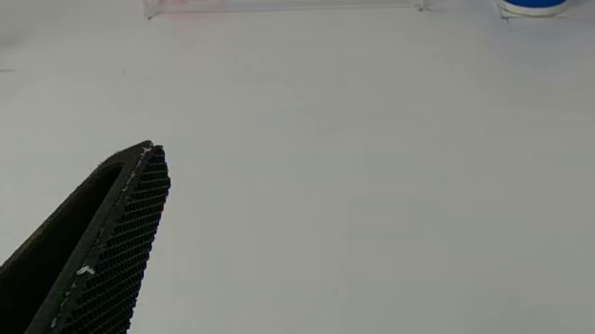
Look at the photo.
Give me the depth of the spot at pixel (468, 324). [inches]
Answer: 10.1
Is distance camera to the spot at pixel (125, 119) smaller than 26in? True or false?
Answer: true
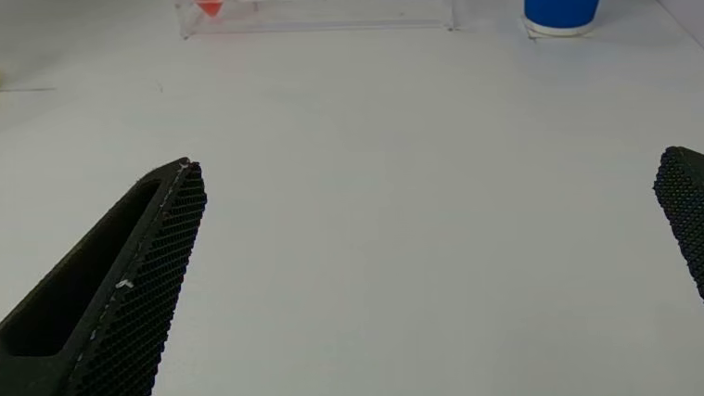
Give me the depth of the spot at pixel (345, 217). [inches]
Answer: 13.0
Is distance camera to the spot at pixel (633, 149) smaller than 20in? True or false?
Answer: true
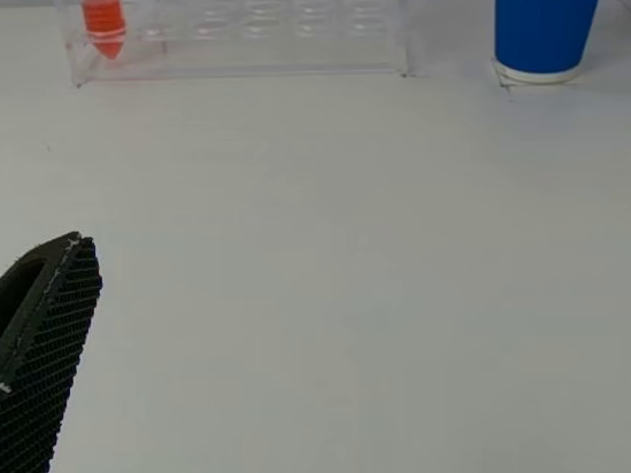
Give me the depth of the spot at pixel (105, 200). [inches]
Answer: 16.1
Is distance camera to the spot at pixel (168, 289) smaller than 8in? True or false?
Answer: false
